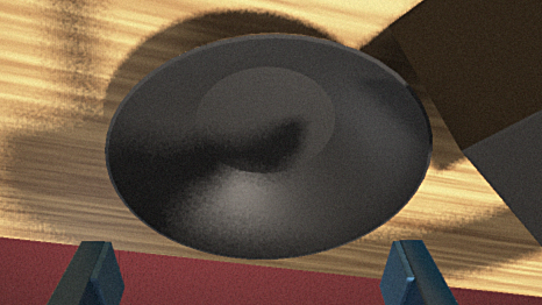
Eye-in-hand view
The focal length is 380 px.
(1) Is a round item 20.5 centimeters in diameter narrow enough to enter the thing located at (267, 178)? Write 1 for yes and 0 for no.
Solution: 0
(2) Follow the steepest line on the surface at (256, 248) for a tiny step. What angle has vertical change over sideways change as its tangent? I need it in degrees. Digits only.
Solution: 61
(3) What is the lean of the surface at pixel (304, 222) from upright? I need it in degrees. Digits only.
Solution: 42
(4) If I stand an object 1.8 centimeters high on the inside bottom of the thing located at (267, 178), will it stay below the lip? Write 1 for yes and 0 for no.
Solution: 1
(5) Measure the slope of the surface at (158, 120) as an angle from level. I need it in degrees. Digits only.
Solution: 42
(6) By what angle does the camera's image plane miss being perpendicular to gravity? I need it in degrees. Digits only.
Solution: 45
